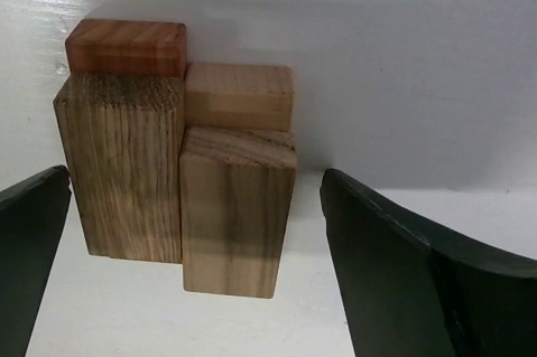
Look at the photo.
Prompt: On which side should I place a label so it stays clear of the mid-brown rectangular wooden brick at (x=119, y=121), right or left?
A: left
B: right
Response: B

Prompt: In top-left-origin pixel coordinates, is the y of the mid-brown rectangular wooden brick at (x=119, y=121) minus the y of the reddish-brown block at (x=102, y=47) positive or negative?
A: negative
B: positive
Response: B

